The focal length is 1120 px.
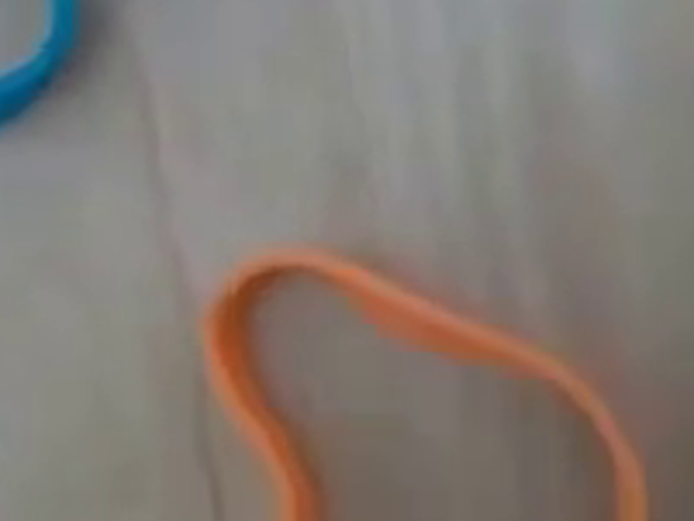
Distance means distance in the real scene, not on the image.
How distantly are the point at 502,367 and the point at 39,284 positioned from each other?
41mm

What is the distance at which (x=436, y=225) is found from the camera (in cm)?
9.4

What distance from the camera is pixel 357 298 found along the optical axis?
0.10 m

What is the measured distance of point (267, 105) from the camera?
9.6cm

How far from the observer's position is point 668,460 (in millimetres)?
90

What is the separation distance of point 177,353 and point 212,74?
2.4 cm

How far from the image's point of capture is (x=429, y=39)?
0.306ft

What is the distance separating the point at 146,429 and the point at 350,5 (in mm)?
40

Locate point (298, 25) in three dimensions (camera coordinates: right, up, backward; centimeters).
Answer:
(-0.3, 1.9, -9.5)

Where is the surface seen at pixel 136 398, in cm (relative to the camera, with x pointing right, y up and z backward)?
(-1.8, -1.2, -10.0)

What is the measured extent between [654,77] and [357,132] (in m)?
0.03

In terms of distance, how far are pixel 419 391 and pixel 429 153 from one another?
20 millimetres

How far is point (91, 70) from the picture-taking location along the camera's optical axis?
0.326ft

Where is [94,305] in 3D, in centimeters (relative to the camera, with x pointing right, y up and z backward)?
(-2.1, -0.4, -10.1)

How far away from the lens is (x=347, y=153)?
0.313 ft

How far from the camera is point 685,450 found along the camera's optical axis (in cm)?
8.9

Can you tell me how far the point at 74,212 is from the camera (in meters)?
0.10
